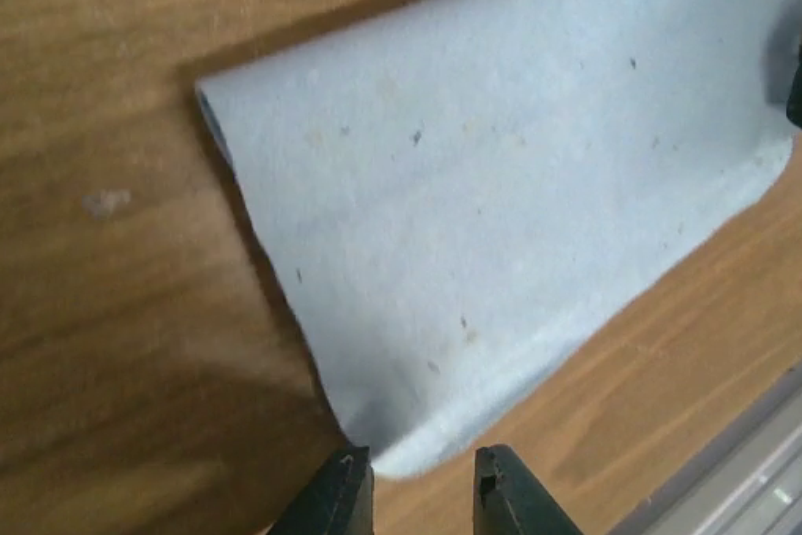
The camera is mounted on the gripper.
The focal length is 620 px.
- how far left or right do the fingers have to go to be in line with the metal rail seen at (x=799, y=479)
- 153 millimetres right
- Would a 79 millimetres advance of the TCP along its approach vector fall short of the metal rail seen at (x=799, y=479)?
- Yes
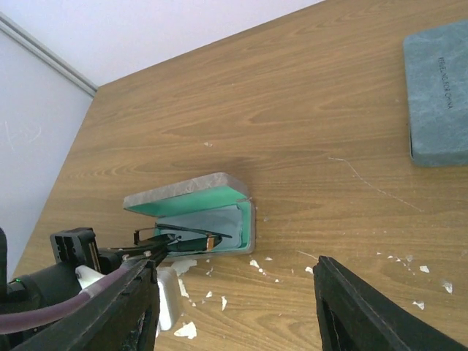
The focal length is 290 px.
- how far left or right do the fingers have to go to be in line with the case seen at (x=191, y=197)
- 52 millimetres left
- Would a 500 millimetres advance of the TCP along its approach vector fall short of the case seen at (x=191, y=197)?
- No
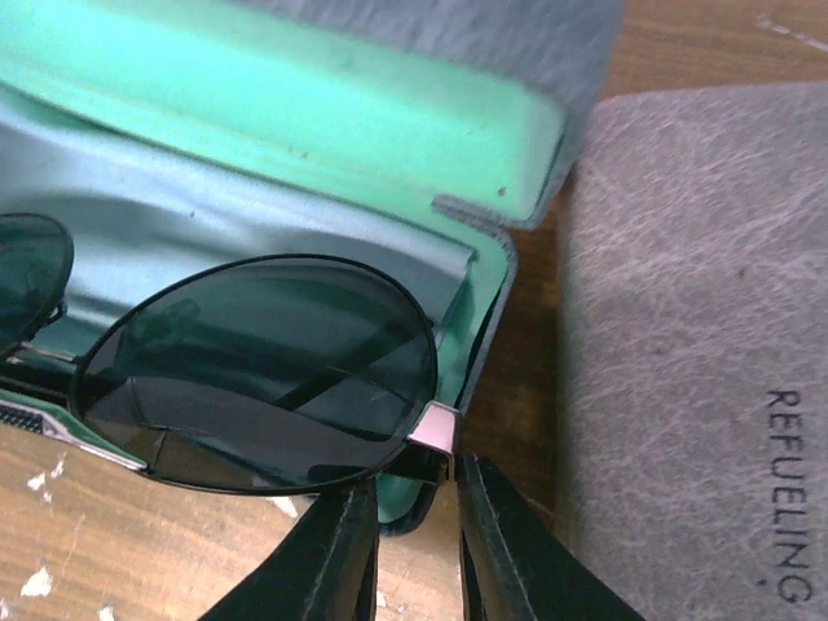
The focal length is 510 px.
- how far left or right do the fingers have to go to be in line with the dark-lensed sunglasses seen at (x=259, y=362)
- 30 millimetres left
